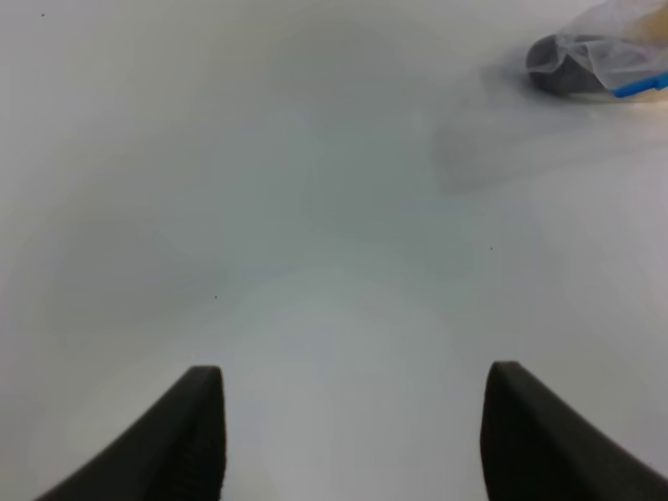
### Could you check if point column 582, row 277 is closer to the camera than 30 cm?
Nope

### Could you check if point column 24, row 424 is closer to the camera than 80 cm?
Yep

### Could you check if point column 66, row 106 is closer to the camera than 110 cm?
Yep

